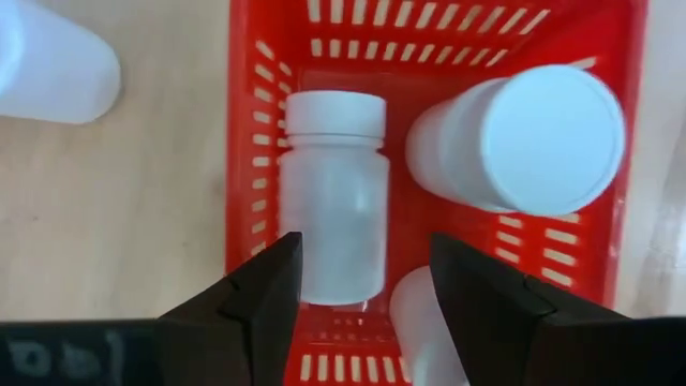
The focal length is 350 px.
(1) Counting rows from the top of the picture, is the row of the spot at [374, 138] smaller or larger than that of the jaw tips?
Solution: smaller
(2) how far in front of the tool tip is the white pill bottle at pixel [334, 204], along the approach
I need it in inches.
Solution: 0.4
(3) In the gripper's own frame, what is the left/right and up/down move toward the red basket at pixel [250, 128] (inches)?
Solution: left by 1.5 / up by 1.4
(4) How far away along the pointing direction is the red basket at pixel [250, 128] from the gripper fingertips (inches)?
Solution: 0.2
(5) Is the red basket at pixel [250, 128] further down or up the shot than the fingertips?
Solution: up
